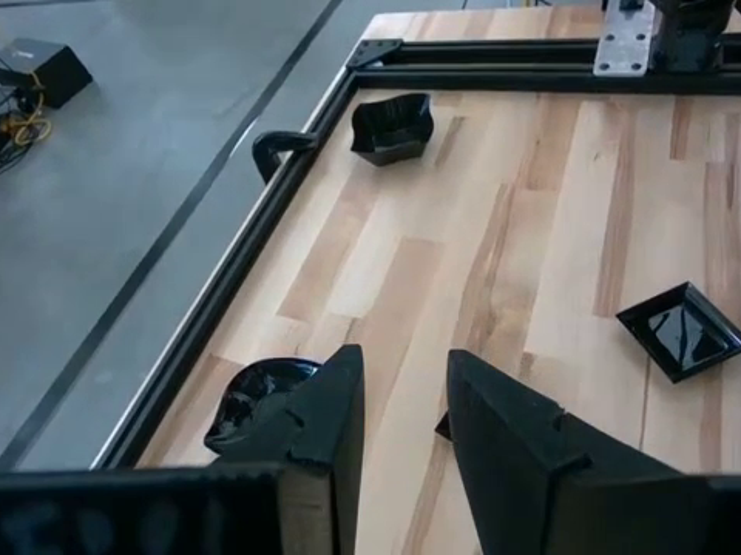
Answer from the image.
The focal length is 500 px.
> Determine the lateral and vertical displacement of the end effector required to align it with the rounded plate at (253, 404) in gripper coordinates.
0.098 m left, 0.170 m down
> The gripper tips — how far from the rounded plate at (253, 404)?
0.310 m
